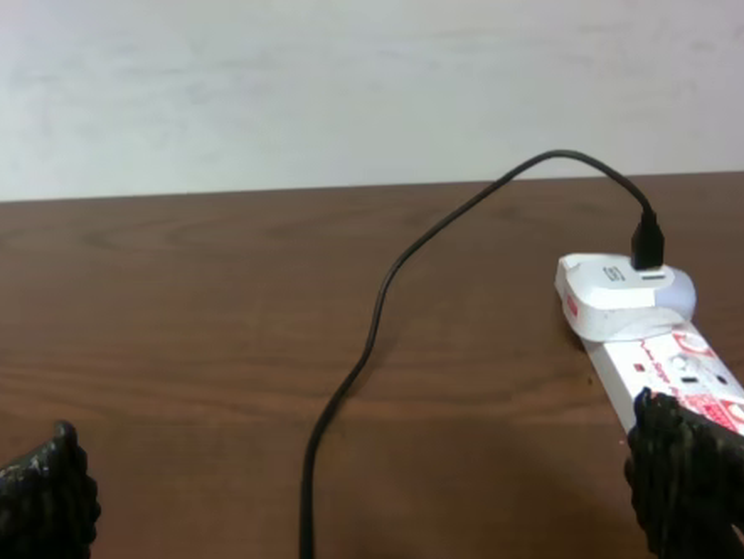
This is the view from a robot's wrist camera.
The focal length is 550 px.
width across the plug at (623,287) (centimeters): 5.2
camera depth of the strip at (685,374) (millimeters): 297
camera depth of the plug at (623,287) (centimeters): 31.7
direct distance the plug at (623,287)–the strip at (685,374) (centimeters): 5.7
